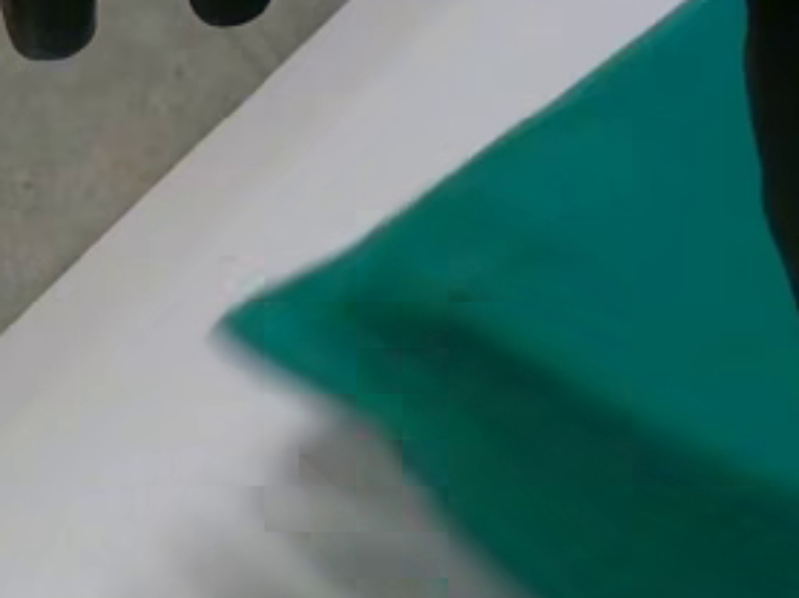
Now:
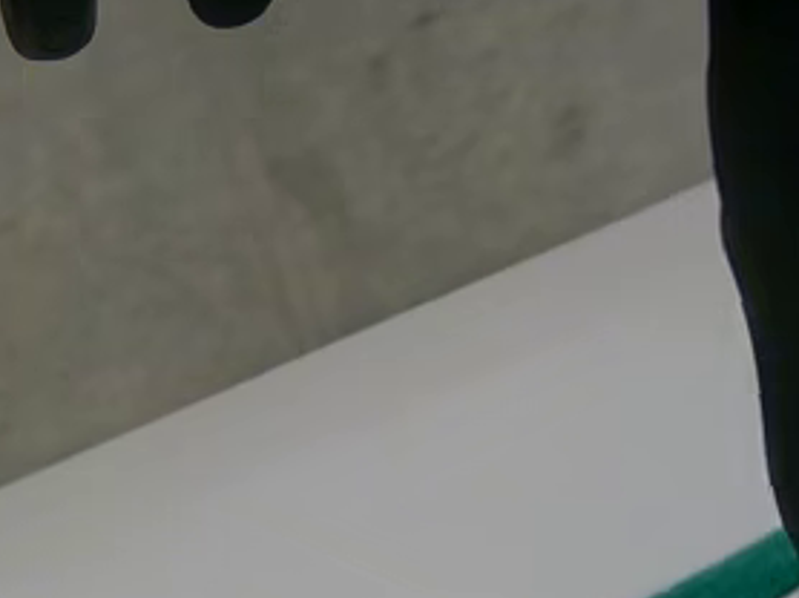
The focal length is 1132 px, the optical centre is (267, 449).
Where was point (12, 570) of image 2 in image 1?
[64, 379]
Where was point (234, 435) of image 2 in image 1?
[234, 173]
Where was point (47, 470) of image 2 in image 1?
[53, 292]
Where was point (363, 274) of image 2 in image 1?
out of view
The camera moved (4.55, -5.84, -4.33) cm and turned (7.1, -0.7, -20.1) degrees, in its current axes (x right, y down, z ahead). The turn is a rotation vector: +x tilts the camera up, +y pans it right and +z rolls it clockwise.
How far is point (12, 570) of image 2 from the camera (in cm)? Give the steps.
Same point in image 1: (64, 379)
Lens distortion: small
With the camera's turn undone = (64, 379) rotated by (-7.1, 0.7, 20.1) degrees = (91, 454)
Shift in y = 454 − 570 = -116 px
Pixels from centre = 454 − 449 = 5 px
Depth = (focal length × move down − pixels from centre × move ahead) / shift = (1132 × (-5.84) − 5 × (-4.33)) / (-116) = (-6610.88 − (-21.65)) / (-116) = -6589.23 / (-116) = 56.8 cm
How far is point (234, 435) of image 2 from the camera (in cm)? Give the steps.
Same point in image 1: (234, 173)
Lens distortion: small
With the camera's turn undone = (234, 173) rotated by (-7.1, 0.7, 20.1) degrees = (319, 323)
Shift in y = 323 − 435 = -112 px
Pixels from centre = 323 − 449 = -126 px
Depth = (focal length × move down − pixels from centre × move ahead) / shift = (1132 × (-5.84) − (-126) × (-4.33)) / (-112) = (-6610.88 − 545.58) / (-112) = -7156.46 / (-112) = 63.9 cm
